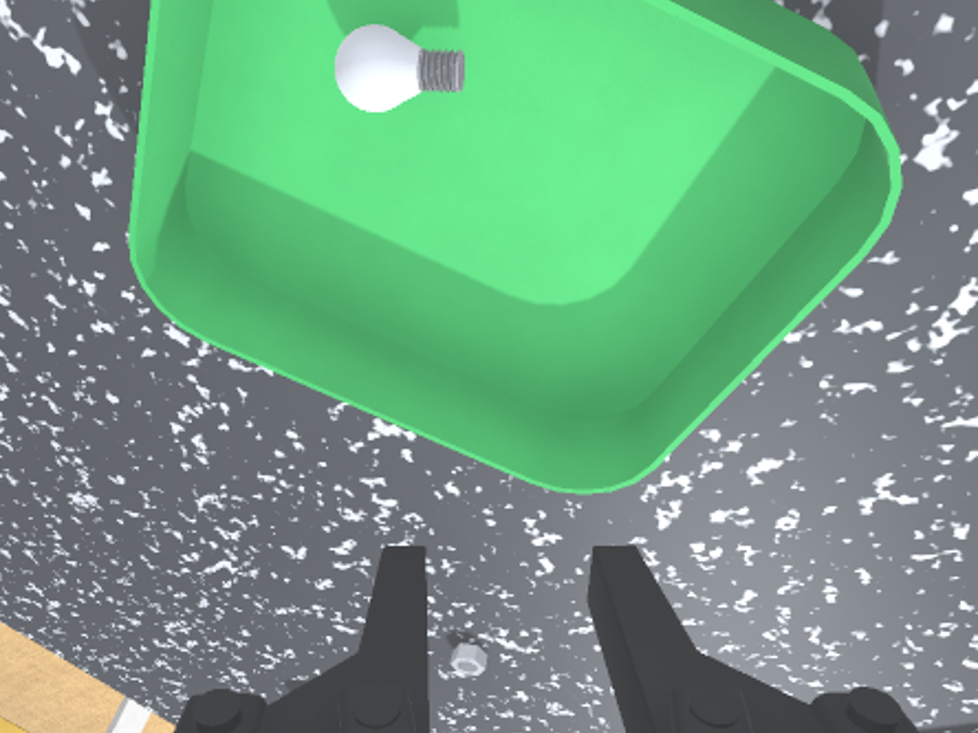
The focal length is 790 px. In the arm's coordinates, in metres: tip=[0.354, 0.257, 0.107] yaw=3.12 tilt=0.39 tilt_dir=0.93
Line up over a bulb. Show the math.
Bulb: at (393, 69)
Where the gripper would land: (602, 57)
Error right in the image ~ -0.058 m
Error up in the image ~ 0.000 m
Image right, in the arm's axes = (cos(yaw), sin(yaw)) = (cos(3.12), sin(3.12)) = (-1.000, 0.022)
Image up, in the arm's axes = (-sin(yaw), cos(yaw)) = (-0.022, -1.000)
Move = error right * image right + error up * image up = -0.058 * (-1.000, 0.022) + 0.000 * (-0.022, -1.000) = (0.058, -0.001) m
Goal = tip + move = (0.354, 0.257) + (0.058, -0.001) = (0.412, 0.256) m
Distance to move = sqrt(0.058**2 + (-0.001)**2) = 0.058 m
Already lined up (within 0.02 m)? 0.058 >= 0.02, so no
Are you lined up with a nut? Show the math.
Nut: at (468, 659)
Where the gripper would land: (602, 57)
Error right in the image ~ -0.023 m
Error up in the image ~ -0.357 m
Image right, in the arm's axes = (cos(yaw), sin(yaw)) = (cos(3.12), sin(3.12)) = (-1.000, 0.022)
Image up, in the arm's axes = (-sin(yaw), cos(yaw)) = (-0.022, -1.000)
Move = error right * image right + error up * image up = -0.023 * (-1.000, 0.022) + (-0.357) * (-0.022, -1.000) = (0.031, 0.356) m
Goal = tip + move = (0.354, 0.257) + (0.031, 0.356) = (0.385, 0.613) m
Distance to move = sqrt(0.031**2 + 0.356**2) = 0.357 m
Lined up (within 0.02 m)? 0.357 >= 0.02, so no
